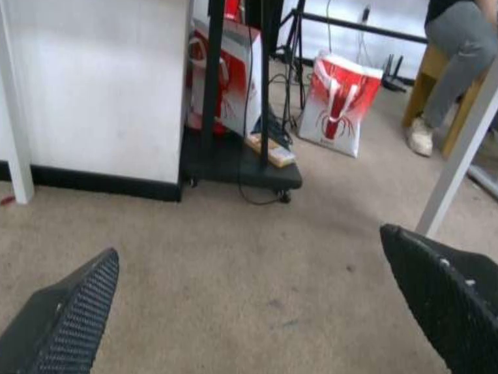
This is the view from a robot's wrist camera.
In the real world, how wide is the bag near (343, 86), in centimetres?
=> 26.1
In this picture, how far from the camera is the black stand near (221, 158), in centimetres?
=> 107.9
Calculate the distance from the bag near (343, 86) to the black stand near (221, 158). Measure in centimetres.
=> 68.5
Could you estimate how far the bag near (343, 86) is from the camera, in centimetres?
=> 139.1
